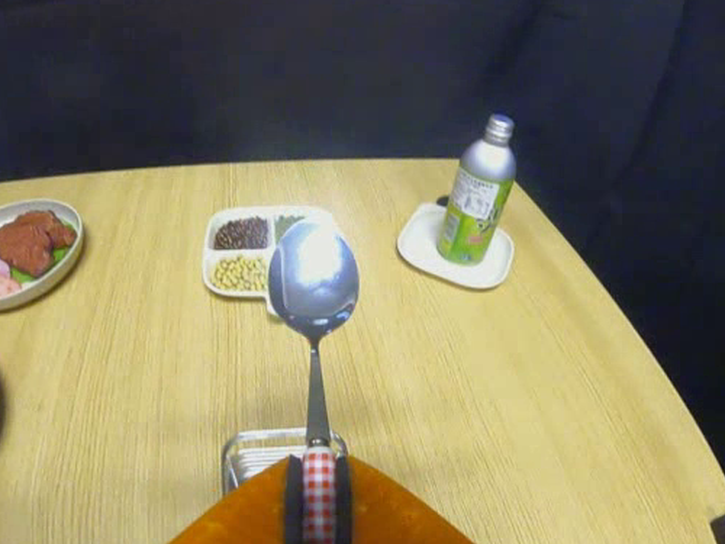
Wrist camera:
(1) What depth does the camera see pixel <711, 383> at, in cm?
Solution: Approx. 59.2 cm.
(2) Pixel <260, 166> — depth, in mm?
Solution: Approx. 685 mm.
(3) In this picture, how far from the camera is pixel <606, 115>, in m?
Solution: Approx. 0.659 m.
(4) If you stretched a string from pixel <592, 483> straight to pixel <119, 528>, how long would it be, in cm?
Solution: Approx. 38.4 cm.
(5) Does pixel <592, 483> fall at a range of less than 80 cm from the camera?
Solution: Yes.
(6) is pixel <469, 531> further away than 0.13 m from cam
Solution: Yes.
